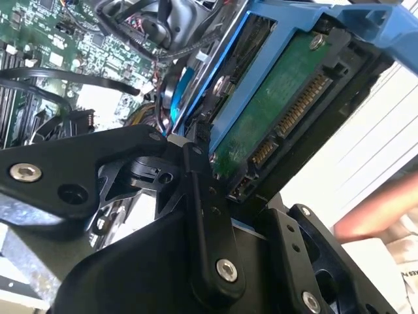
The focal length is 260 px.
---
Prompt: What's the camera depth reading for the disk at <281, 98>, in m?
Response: 0.099

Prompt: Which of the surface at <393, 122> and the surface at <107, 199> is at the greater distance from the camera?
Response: surface at <393, 122>

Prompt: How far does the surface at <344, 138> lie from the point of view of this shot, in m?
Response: 0.380

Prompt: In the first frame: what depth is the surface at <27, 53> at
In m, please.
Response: 0.290

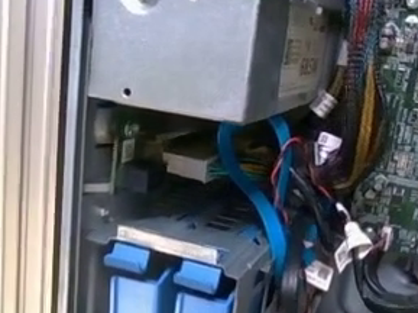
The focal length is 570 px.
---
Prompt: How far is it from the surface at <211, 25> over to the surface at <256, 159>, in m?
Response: 0.107

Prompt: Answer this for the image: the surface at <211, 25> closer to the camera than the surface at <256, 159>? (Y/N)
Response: Y

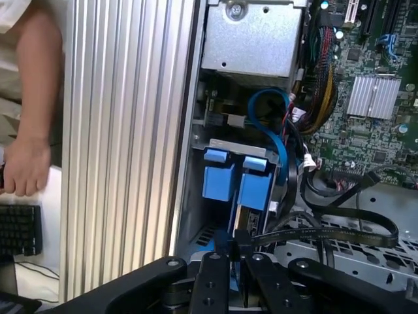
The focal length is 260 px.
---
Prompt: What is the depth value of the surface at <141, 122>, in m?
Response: 0.391

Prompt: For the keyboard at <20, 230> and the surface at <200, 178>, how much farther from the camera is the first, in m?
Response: 0.371

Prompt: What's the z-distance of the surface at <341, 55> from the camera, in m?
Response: 0.282

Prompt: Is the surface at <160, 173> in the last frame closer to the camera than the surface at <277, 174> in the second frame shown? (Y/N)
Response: N

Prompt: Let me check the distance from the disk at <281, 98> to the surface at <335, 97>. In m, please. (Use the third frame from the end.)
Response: 0.021

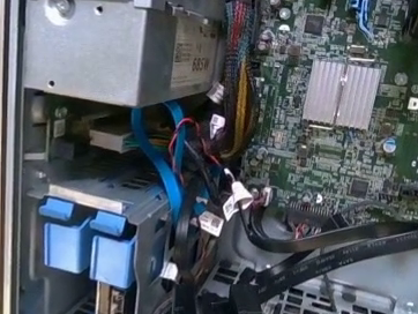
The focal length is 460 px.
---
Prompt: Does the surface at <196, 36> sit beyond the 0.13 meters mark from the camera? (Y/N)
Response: Y

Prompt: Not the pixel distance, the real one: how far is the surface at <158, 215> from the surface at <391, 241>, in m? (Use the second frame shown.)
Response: 0.148

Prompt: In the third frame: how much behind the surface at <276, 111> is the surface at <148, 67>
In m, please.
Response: 0.121

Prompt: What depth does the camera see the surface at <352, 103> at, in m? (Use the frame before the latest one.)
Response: 0.281

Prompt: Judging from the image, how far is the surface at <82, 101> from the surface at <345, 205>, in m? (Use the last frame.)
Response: 0.196

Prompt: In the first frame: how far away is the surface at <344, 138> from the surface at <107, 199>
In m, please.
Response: 0.375

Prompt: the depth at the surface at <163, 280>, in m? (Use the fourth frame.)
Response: 0.285

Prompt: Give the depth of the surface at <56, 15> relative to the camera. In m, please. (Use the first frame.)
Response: 0.276

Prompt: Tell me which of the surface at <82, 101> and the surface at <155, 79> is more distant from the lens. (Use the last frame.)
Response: surface at <82, 101>

